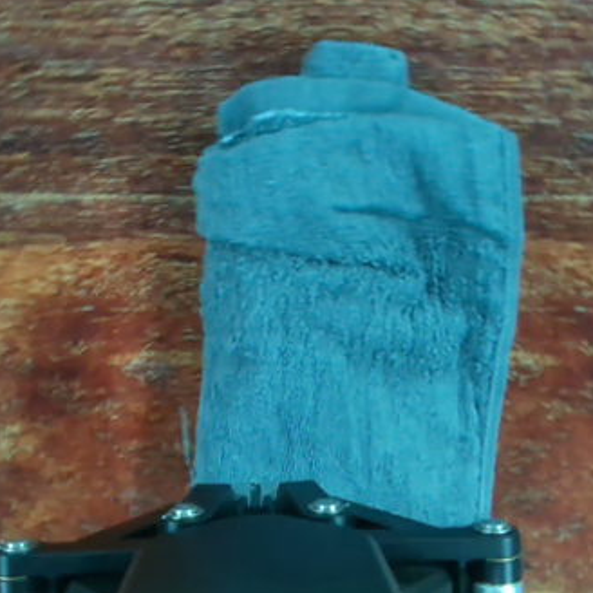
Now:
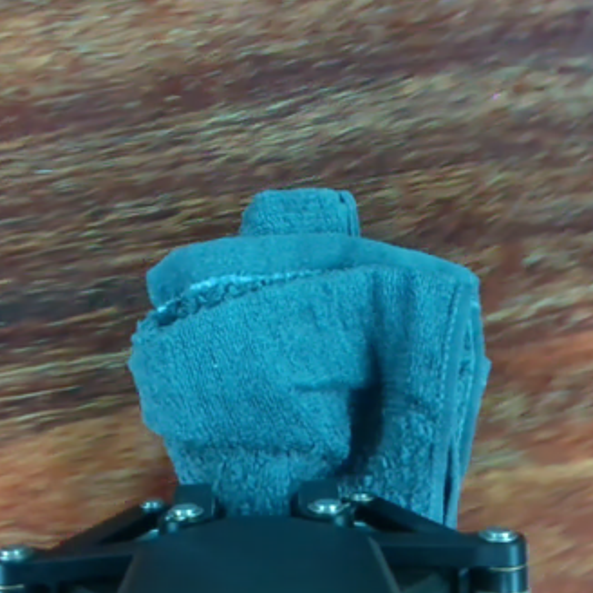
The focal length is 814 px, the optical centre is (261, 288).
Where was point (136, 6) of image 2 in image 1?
out of view
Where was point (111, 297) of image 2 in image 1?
[27, 152]
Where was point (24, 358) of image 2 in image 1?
out of view
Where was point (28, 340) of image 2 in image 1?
out of view
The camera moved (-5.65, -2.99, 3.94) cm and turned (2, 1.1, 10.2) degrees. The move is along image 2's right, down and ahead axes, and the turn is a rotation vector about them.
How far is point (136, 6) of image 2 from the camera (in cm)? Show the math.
Same point in image 1: out of view, so can't triangulate
Depth by eye ≈ 30.5 cm
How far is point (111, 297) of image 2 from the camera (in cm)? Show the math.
Same point in image 1: (27, 152)
Lens distortion: small
Without the rotation = (27, 152) rotated by (-2, -1.1, -10.2) degrees = (-7, 225)
Disparity in x = -7 − 111 = -118 px
Pixels from centre = -7 − 261 = -268 px
Depth = (focal length × move right − pixels from centre × move ahead) ÷ disparity = (814 × (-5.65) − (-268) × 3.94) ÷ (-118) = (-4599.1 − (-1055.92)) ÷ (-118) = -3543.18 ÷ (-118) = 30.0 cm
